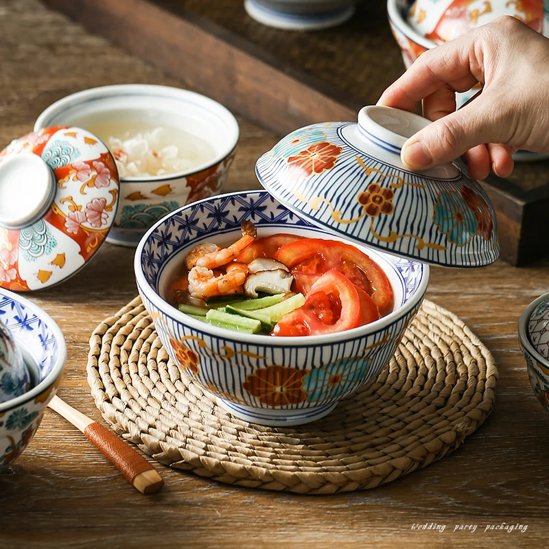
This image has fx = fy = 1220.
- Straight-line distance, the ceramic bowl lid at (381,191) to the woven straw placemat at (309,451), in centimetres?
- The distance separating the ceramic bowl lid at (381,191) and the woven straw placemat at (309,451) is roughly 13.5 cm.
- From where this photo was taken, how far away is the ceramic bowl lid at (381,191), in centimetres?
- The estimated depth of the ceramic bowl lid at (381,191) from the camera is 57.7 cm.
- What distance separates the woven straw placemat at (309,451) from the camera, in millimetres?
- The distance between the lens and the woven straw placemat at (309,451) is 606 mm.
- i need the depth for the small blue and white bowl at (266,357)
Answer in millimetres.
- The estimated depth of the small blue and white bowl at (266,357) from the camera is 565 mm.
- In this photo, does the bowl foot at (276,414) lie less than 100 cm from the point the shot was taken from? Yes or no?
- Yes.
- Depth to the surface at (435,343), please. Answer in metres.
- Measured from the camera, the surface at (435,343) is 0.694 m away.
